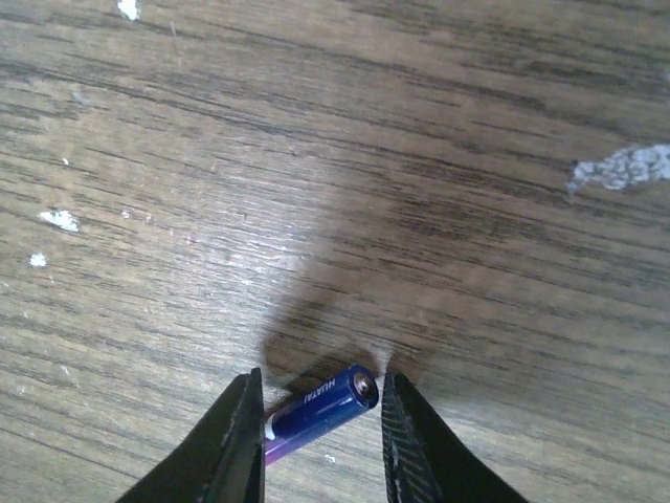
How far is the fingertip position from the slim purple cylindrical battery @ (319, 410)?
0.6 centimetres.

